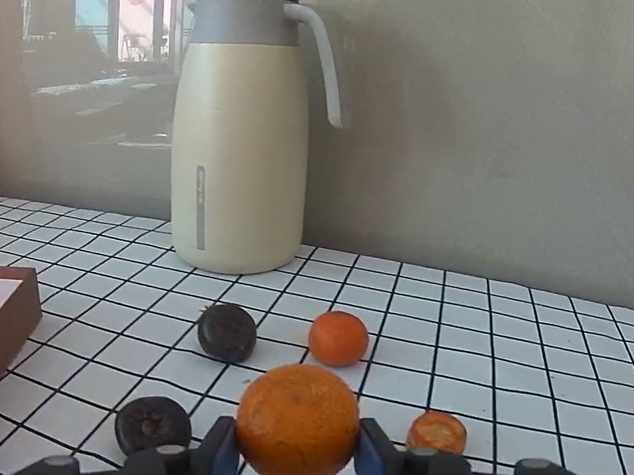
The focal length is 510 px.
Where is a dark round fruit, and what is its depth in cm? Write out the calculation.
Location: (224, 330)
Endpoints: (197, 332), (256, 332)
Size in the image = 256 - 197 = 59 px
True size: about 4.1 cm
Depth = focal length * true size / size in the image = 510 * 4.1 / 59 = 35.4 cm
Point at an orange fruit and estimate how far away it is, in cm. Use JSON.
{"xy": [296, 425], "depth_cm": 13.0}
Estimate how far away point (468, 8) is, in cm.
42.8
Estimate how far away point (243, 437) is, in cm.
13.4
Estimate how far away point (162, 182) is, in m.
0.617
